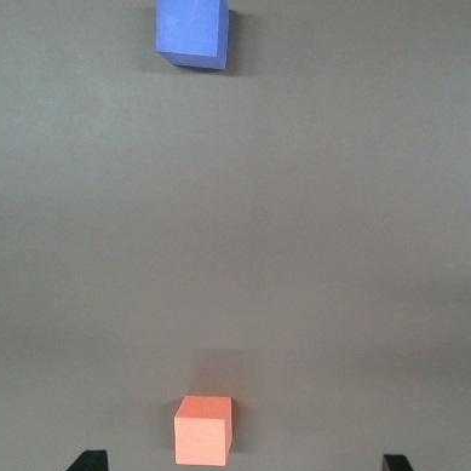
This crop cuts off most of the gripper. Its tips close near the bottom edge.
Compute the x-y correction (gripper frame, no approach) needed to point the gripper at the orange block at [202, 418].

7.8 cm left and 13.5 cm down.

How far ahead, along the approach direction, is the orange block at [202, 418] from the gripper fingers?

38.0 cm.

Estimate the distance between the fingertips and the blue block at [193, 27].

41.8 cm.

